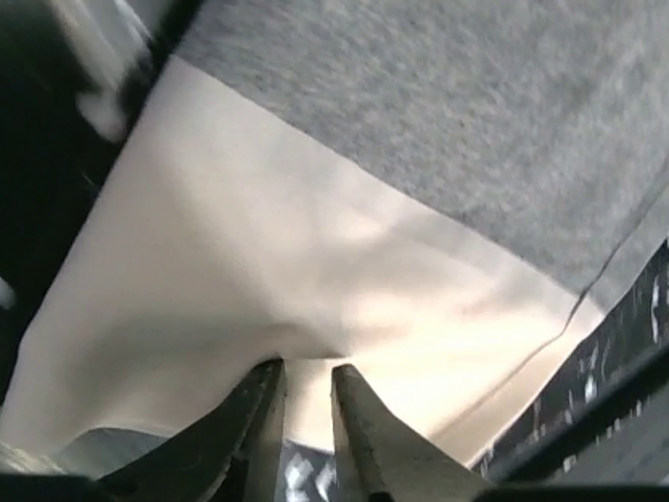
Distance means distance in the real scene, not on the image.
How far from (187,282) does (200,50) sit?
0.04 m

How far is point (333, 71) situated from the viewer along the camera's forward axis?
0.12m

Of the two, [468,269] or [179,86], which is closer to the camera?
[179,86]

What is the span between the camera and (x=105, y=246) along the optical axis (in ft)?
0.34

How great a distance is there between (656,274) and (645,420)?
0.376 feet

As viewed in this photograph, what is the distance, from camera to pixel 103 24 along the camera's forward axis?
0.310 ft

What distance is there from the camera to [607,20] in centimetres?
14.9

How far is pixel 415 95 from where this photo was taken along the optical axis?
0.421ft

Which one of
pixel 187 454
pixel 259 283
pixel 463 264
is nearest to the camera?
pixel 187 454

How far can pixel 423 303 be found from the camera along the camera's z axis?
16.0cm

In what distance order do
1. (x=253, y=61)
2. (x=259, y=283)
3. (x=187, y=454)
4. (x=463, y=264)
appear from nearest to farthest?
(x=187, y=454)
(x=253, y=61)
(x=259, y=283)
(x=463, y=264)

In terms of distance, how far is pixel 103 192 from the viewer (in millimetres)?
104

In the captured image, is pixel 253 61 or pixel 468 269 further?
pixel 468 269

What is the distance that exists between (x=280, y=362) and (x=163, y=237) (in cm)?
4.3

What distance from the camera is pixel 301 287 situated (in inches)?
5.32

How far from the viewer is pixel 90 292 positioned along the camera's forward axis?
10.7cm

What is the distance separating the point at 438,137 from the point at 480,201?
2.5 cm

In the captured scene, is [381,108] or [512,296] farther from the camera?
[512,296]

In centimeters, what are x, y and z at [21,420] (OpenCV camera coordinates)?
(-5.8, 3.2, 11.2)

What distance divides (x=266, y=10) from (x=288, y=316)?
0.06 metres

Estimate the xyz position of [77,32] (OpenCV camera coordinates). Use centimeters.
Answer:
(-3.8, -3.2, 9.3)

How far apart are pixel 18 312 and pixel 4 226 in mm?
17

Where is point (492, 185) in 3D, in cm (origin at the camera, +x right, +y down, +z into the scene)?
(3.8, -1.5, 15.4)
